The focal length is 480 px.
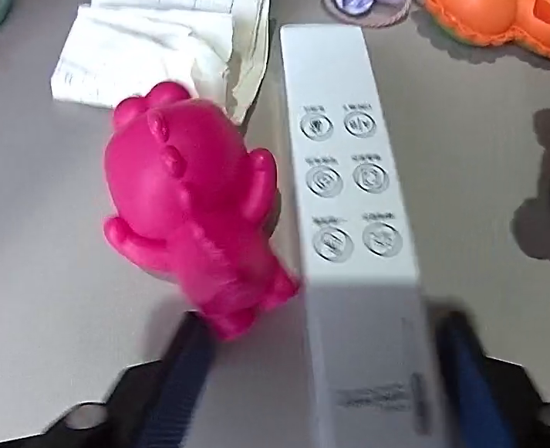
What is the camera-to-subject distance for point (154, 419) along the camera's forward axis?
3.31 inches

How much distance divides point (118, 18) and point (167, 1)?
0.74 inches

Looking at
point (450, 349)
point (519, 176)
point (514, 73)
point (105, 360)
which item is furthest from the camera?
point (514, 73)

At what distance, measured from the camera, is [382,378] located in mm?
93

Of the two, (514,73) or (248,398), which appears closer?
(248,398)

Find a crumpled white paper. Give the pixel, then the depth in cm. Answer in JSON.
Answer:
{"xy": [163, 32], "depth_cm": 14.7}

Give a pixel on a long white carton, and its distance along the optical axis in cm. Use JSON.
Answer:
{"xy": [355, 187], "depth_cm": 11.3}

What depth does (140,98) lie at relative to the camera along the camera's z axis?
0.121 metres

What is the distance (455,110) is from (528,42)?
0.047 metres

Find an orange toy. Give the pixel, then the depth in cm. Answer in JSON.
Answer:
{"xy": [494, 1], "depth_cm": 15.2}

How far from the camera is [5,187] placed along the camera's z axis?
15.0cm

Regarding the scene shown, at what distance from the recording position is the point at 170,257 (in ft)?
0.355

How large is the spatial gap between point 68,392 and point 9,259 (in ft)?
0.159

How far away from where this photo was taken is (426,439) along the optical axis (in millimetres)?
87

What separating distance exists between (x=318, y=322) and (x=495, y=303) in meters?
0.063

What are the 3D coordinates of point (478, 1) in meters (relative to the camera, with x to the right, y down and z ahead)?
(0.074, -0.083, 0.152)

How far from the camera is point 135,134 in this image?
0.106 meters

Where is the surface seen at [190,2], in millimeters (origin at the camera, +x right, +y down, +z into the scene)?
(-31, -77, 154)

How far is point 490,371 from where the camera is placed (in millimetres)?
86

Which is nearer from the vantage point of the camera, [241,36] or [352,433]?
[352,433]
